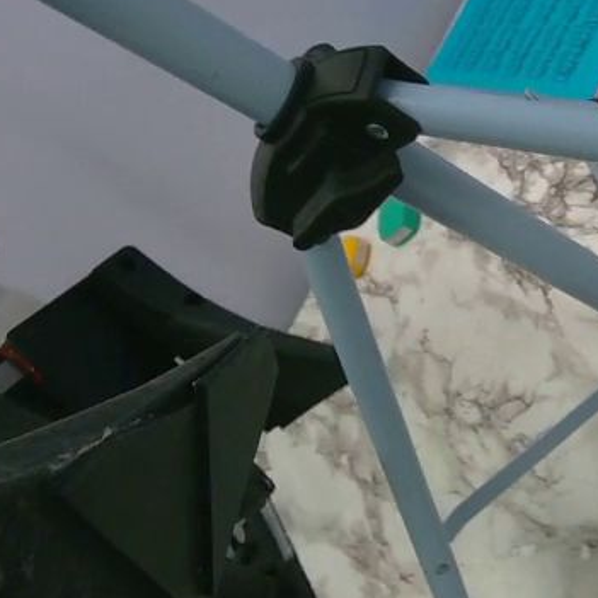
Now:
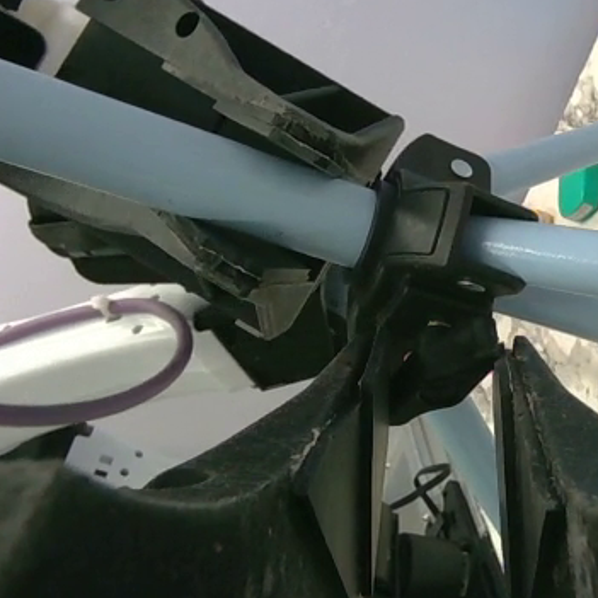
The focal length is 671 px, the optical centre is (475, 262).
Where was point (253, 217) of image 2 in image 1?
[198, 42]
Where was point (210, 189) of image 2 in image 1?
[166, 7]
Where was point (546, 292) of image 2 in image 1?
[430, 157]
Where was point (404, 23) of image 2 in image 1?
hidden
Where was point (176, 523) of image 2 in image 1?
on the gripper
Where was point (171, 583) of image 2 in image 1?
on the gripper
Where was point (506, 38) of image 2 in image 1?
hidden
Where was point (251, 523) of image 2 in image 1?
on the gripper
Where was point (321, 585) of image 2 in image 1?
on the gripper
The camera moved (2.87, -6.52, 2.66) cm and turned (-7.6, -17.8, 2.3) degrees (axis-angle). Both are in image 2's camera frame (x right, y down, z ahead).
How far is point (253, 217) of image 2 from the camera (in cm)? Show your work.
In image 1: (198, 42)
Lens distortion: small
Corrected for the turn = (198, 42) rotated by (7.6, 17.8, -2.3) degrees = (403, -33)
Parallax in y = -33 − 217 = -250 px
Pixels from centre = -33 − 262 = -295 px
Depth = (focal length × move down − pixels from centre × move ahead) ÷ parallax = (671 × (-6.52) − (-295) × 2.66) ÷ (-250) = (-4374.92 − (-784.7)) ÷ (-250) = -3590.22 ÷ (-250) = 14.4 cm
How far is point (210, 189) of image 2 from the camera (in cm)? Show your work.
In image 1: (166, 7)
Lens distortion: small
Corrected for the turn = (166, 7) rotated by (7.6, 17.8, -2.3) degrees = (372, -64)
Parallax in y = -64 − 189 = -253 px
Pixels from centre = -64 − 262 = -326 px
Depth = (focal length × move down − pixels from centre × move ahead) ÷ parallax = (671 × (-6.52) − (-326) × 2.66) ÷ (-253) = (-4374.92 − (-867.16)) ÷ (-253) = -3507.76 ÷ (-253) = 13.9 cm
